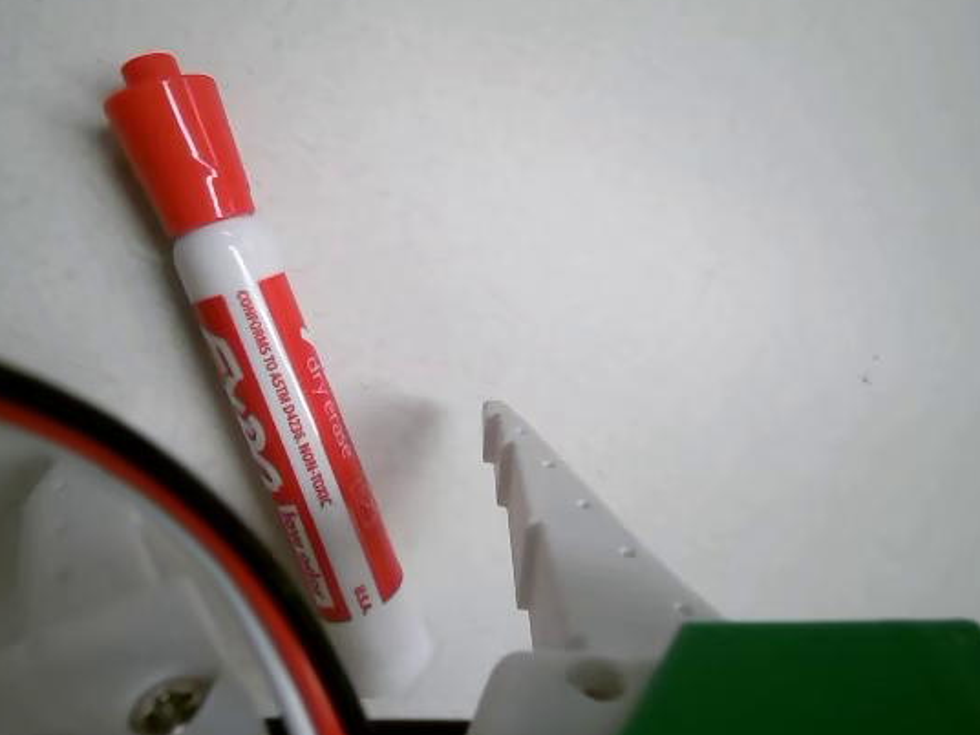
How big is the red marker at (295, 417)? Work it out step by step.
Real span: about 15.0 cm
Endpoints: (142, 55), (409, 685)
Span in pixels = sqrt((409 - 142)^2 + (685 - 55)^2) = 684 px
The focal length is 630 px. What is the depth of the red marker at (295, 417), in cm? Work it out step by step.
Distance = focal length * real span / span in pixels = 630 * 15.0 / 684 = 13.8 cm
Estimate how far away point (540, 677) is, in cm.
6.8
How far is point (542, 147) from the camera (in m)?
0.172
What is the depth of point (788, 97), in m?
0.201
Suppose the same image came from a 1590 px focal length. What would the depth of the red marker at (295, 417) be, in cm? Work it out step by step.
Distance = focal length * real span / span in pixels = 1590 * 15.0 / 684 = 34.9 cm
